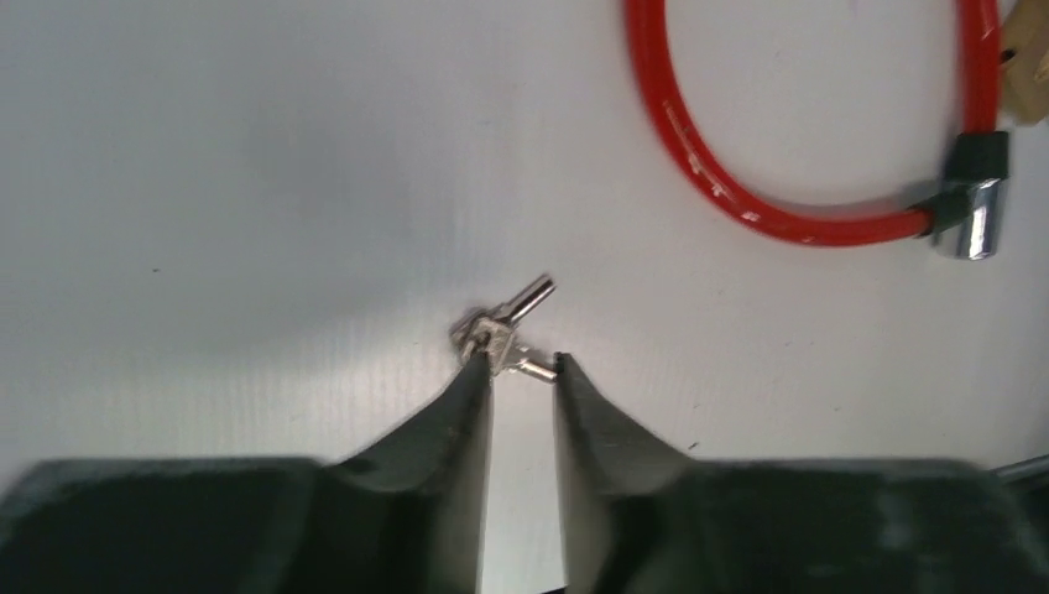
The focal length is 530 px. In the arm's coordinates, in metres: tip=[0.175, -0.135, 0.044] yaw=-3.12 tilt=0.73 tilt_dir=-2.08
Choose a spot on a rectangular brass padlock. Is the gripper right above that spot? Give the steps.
Rectangular brass padlock: pixel (1021, 62)
Where the gripper would land: (477, 324)
Error right in the image ≈ 0.264 m
Error up in the image ≈ 0.097 m
Image right, in the arm's axes = (cos(yaw), sin(yaw)) = (cos(-3.12), sin(-3.12)) = (-1.000, -0.022)
Image up, in the arm's axes = (-sin(yaw), cos(yaw)) = (0.022, -1.000)
Move = error right × image right + error up × image up = 0.264 × (-1.000, -0.022) + 0.097 × (0.022, -1.000) = (-0.262, -0.103) m
Target = tip + move = (0.175, -0.135) + (-0.262, -0.103) = (-0.087, -0.238) m
Distance to move = √((-0.262)² + (-0.103)²) = 0.282 m
Lined up (within 0.02 m)? 0.282 ≥ 0.02, so no
